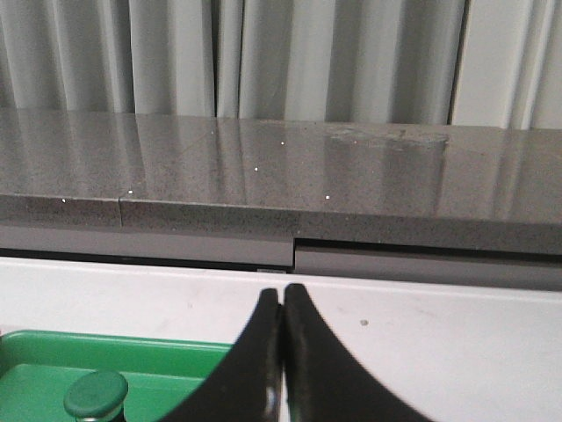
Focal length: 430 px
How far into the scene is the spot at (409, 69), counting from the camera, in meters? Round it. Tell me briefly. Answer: Depth: 1.08 m.
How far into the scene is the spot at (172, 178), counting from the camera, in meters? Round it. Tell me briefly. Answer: Depth: 0.64 m.
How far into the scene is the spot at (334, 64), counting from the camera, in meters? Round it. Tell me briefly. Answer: Depth: 1.07 m.
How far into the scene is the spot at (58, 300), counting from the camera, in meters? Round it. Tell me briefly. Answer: Depth: 0.51 m.
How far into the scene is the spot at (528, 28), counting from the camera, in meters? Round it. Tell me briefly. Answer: Depth: 0.98 m.
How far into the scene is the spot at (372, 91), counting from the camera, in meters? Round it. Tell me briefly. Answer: Depth: 1.11 m.
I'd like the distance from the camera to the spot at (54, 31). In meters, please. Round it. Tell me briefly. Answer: About 1.12 m.
